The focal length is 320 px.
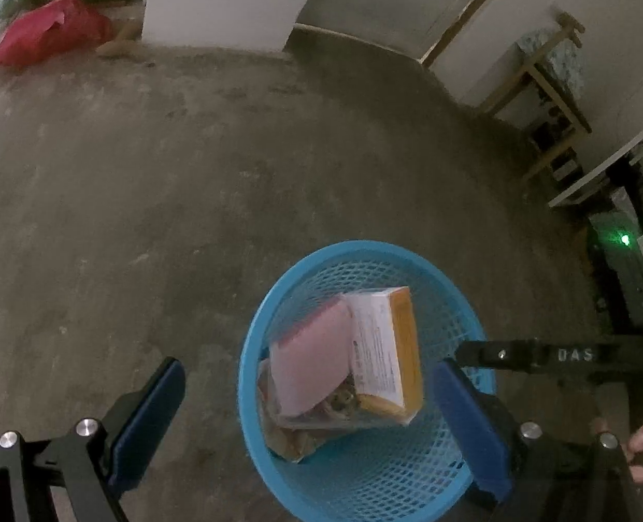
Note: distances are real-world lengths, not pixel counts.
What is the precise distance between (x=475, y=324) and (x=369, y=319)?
0.12 meters

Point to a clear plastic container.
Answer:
[305,423]

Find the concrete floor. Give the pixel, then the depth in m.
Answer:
(98, 218), 0.383 m

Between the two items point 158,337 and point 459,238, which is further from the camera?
point 459,238

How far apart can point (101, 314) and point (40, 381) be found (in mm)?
129

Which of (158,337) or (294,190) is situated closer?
(158,337)

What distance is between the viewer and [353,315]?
0.898 feet

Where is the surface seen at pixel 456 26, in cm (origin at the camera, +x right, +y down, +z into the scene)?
(57.2, -97.8, 97.7)

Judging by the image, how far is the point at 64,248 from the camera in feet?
1.12

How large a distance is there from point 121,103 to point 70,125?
4.34 inches

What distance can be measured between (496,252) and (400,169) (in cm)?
34.6

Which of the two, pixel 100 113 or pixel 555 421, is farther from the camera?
pixel 555 421

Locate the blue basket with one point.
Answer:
(359, 508)

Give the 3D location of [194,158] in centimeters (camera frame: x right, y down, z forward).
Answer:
(-21.5, -17.8, 49.8)

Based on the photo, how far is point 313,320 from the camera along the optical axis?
271 millimetres

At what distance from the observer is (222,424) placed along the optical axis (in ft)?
1.14

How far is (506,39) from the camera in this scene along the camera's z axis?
33.20 inches

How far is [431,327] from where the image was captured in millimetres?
319

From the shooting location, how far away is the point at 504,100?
1.16 meters

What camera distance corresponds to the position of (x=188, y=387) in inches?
13.79

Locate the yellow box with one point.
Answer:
(386, 348)
